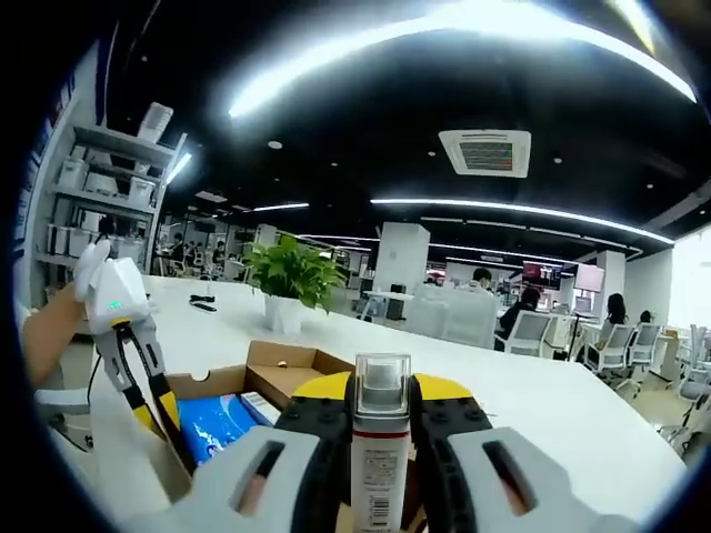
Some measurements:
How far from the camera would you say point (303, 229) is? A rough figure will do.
Roughly 17 ft from the viewpoint.

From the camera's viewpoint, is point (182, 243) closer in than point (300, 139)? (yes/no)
no

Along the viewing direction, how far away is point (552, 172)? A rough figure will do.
The depth is 7 ft.

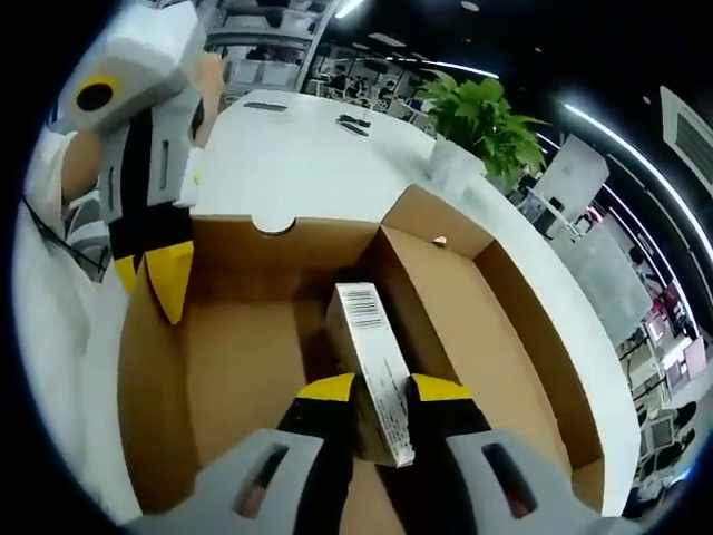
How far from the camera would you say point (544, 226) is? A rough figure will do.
Roughly 11 ft from the viewpoint.

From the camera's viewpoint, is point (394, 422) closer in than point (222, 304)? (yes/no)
yes

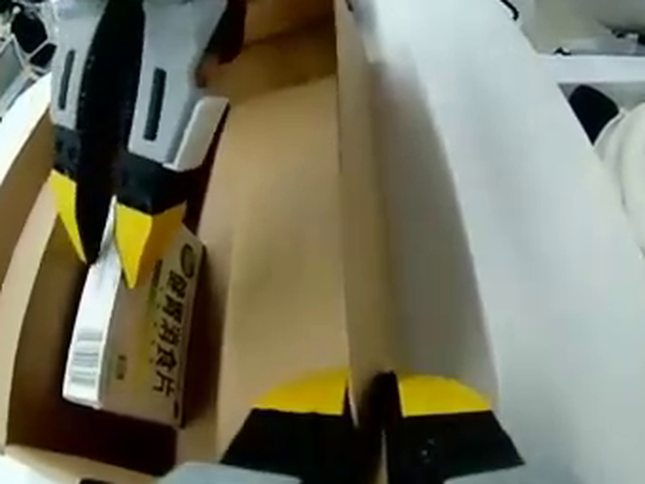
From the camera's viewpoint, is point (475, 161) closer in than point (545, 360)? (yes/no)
no

